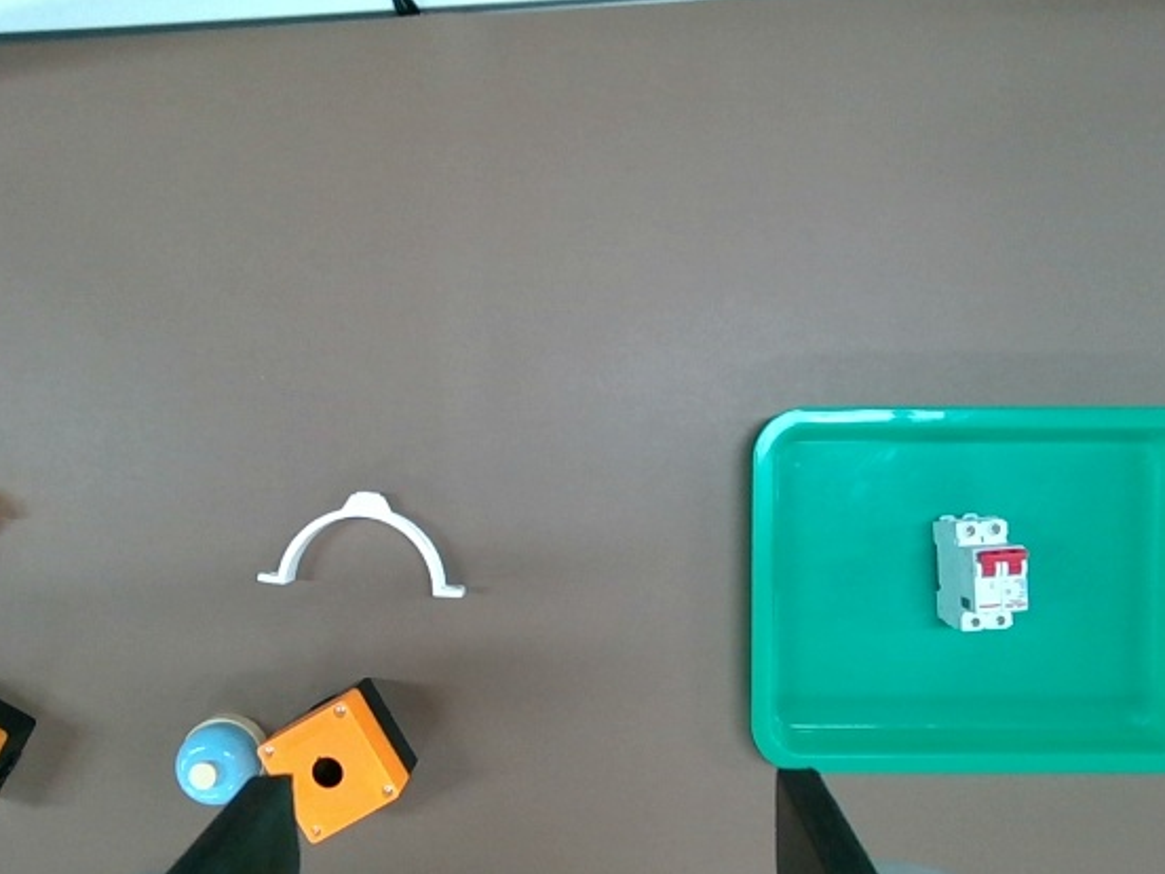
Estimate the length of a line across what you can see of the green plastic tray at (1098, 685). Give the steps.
Actual span ≈ 26.0 cm
Opposite edges: (985, 410), (985, 769)
Apparent span = 769 − 410 = 359 px
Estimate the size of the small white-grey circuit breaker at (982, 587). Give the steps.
Actual span ≈ 7.7 cm
Opposite edges: (978, 515), (985, 627)
Apparent span = √((985 − 978)² + (627 − 515)²) = 112 px
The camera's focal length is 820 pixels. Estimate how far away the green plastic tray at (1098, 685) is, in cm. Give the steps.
Depth = focal length × actual span ÷ apparent span = 820 × 26.0 ÷ 359 = 59.4 cm
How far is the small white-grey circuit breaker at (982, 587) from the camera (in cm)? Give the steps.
Depth = focal length × actual span ÷ apparent span = 820 × 7.7 ÷ 112 = 56.4 cm
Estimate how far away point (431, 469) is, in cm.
61.3
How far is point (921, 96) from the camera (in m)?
0.595
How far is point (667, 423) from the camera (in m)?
0.609
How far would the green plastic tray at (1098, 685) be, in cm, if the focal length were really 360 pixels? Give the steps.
Depth = focal length × actual span ÷ apparent span = 360 × 26.0 ÷ 359 = 26.1 cm
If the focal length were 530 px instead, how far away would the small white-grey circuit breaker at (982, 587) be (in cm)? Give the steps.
Depth = focal length × actual span ÷ apparent span = 530 × 7.7 ÷ 112 = 36.4 cm
